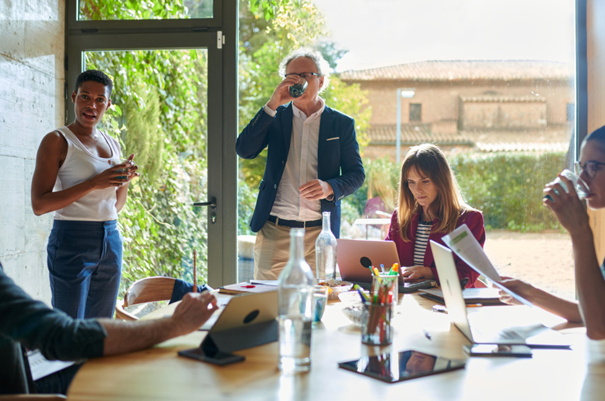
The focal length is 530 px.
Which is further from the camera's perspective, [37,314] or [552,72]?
[552,72]

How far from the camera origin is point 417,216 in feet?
8.16

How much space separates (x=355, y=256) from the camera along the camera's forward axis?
208 cm

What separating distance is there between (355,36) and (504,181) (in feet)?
4.65

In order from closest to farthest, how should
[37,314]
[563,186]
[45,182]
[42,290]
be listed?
1. [37,314]
2. [563,186]
3. [45,182]
4. [42,290]

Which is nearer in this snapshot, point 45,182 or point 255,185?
point 45,182

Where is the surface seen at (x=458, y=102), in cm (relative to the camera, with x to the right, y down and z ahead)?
(107, -67, 368)

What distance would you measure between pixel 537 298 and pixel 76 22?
3350 millimetres

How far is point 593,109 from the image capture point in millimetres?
3465

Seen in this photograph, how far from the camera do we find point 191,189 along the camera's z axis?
3625 millimetres

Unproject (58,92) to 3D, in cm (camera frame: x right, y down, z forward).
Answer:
(-161, -71, 353)

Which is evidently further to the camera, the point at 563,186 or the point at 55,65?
the point at 55,65

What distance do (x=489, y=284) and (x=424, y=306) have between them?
1775 millimetres

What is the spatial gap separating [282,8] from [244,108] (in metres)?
0.73

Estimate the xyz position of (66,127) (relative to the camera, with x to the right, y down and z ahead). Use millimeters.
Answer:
(-1127, -349, 2549)

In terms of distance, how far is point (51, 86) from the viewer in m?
3.43

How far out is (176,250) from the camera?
3.69 m

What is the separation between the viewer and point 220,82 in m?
3.55

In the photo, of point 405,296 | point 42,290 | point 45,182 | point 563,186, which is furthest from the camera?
point 42,290

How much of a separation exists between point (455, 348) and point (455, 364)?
0.49 ft

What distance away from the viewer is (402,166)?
102 inches

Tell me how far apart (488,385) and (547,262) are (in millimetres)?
2907

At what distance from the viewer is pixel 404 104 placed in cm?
371
